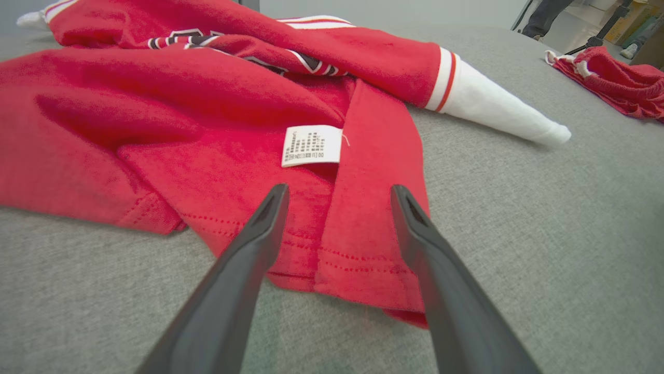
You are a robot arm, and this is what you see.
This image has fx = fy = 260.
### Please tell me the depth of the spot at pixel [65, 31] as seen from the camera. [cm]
17.1 cm.

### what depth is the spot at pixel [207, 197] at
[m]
0.115 m.

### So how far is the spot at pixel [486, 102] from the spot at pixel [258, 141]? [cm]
16.4 cm.

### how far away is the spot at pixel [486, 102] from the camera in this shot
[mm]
184 mm.

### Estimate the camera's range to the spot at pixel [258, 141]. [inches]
5.6 in.

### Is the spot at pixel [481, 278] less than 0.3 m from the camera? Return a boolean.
True

